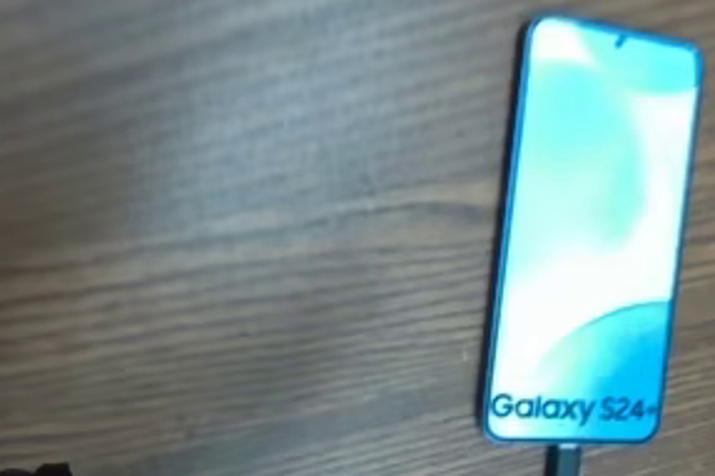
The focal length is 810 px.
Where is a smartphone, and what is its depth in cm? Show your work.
Position in the image: (611, 78)
Opposite edges: (566, 443), (617, 25)
Size in the image = √((617 − 566)² + (443 − 25)²) = 421 px
Real size ≈ 15.8 cm
Depth = focal length × real size ÷ size in the image = 810 × 15.8 ÷ 421 = 30.4 cm
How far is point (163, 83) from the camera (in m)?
0.259
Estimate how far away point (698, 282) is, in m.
0.331
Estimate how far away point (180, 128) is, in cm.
26.2
